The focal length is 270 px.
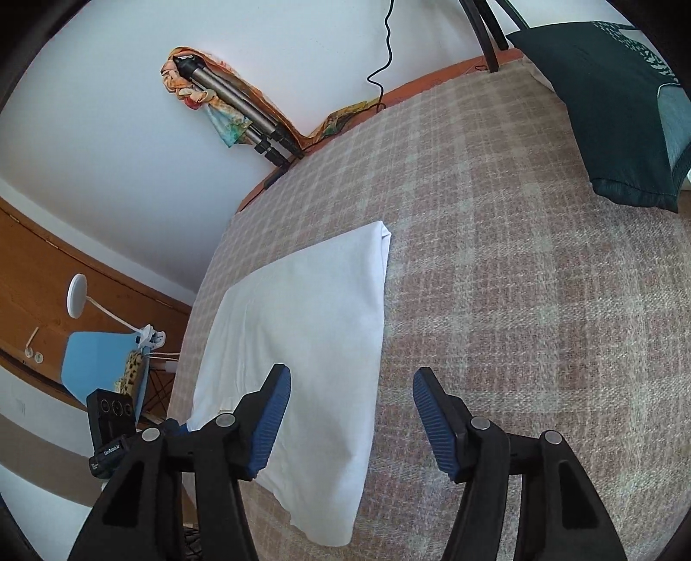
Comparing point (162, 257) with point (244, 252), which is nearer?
point (244, 252)

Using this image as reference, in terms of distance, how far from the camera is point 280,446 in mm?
167

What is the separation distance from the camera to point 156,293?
1.377 metres

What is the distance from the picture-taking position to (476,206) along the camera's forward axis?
0.145m

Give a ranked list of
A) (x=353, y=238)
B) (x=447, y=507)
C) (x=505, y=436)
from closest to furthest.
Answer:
(x=505, y=436) < (x=447, y=507) < (x=353, y=238)

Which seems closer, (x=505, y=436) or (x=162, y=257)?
(x=505, y=436)

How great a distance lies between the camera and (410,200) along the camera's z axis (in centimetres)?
18.8

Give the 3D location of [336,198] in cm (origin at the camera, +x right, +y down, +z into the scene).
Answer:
(-1.2, -10.6, 26.3)

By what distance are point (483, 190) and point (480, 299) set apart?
77 mm

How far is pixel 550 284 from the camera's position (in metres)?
0.099

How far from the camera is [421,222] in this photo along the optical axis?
171mm

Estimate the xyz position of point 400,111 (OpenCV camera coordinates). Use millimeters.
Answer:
(64, -233, 263)

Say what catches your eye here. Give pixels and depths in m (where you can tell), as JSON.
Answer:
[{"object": "scarf", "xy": [229, 124], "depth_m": 0.355}, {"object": "dark green pillow", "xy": [622, 108]}, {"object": "blue chair", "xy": [99, 367]}]

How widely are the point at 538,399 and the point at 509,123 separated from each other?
0.197 metres

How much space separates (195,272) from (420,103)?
1.335m

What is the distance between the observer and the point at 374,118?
0.979 ft

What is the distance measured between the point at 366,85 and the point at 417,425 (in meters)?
0.453

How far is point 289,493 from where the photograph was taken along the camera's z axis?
0.144 meters
